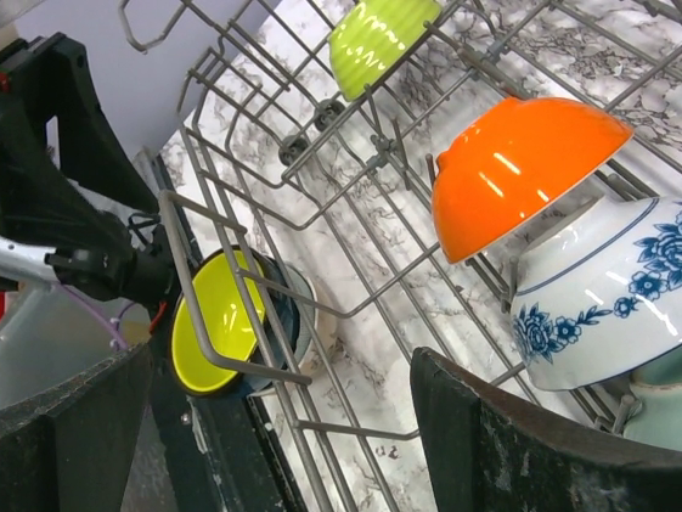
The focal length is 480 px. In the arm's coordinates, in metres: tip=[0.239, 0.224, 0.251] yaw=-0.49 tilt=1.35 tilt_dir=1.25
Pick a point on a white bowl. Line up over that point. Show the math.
White bowl: pixel (597, 304)
Where the gripper would land: (500, 437)
Gap right in the picture ≈ 0.081 m
Gap up in the picture ≈ 0.032 m
Picture right, in the arm's axes = (cos(yaw), sin(yaw)) = (cos(-0.49), sin(-0.49)) = (0.882, -0.471)
Picture up, in the arm's axes = (-sin(yaw), cos(yaw)) = (0.471, 0.882)
Move = gap right × picture right + gap up × picture up = 0.081 × (0.882, -0.471) + 0.032 × (0.471, 0.882) = (0.087, -0.010) m
New position = tip + move = (0.239, 0.224) + (0.087, -0.010) = (0.326, 0.214) m
Distance to move = √(0.087² + (-0.010)²) = 0.088 m
Lined up already (within 0.02 m)? 0.088 ≥ 0.02, so no
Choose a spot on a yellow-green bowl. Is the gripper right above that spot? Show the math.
Yellow-green bowl: pixel (372, 37)
Where the gripper would land: (500, 437)
Gap right in the picture ≈ -0.011 m
Gap up in the picture ≈ 0.286 m
Picture right, in the arm's axes = (cos(yaw), sin(yaw)) = (cos(-0.49), sin(-0.49)) = (0.882, -0.471)
Picture up, in the arm's axes = (-sin(yaw), cos(yaw)) = (0.471, 0.882)
Move = gap right × picture right + gap up × picture up = -0.011 × (0.882, -0.471) + 0.286 × (0.471, 0.882) = (0.125, 0.257) m
New position = tip + move = (0.239, 0.224) + (0.125, 0.257) = (0.364, 0.481) m
Distance to move = √(0.125² + 0.257²) = 0.286 m
Lined up (within 0.02 m)? 0.286 ≥ 0.02, so no
